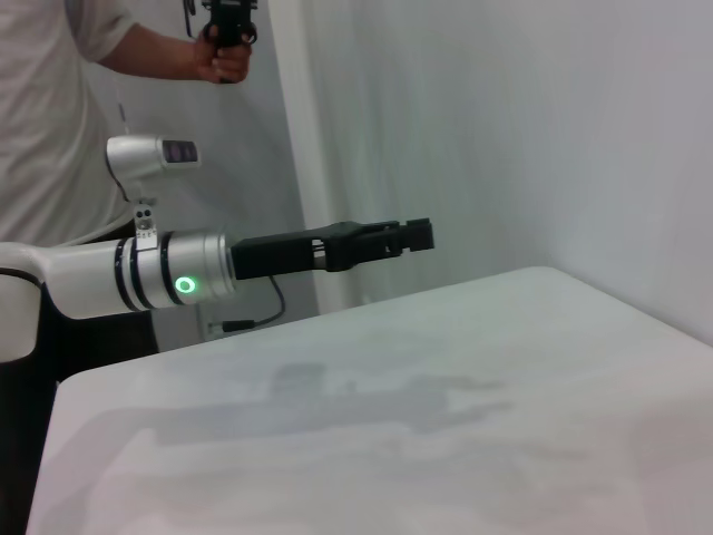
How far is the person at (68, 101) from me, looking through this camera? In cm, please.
105.7 centimetres
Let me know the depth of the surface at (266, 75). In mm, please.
1724 millimetres
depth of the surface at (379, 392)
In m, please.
0.619 metres
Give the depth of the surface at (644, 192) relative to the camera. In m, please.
0.680 metres
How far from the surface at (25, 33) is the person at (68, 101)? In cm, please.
11.4 centimetres
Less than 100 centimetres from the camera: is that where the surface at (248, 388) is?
yes
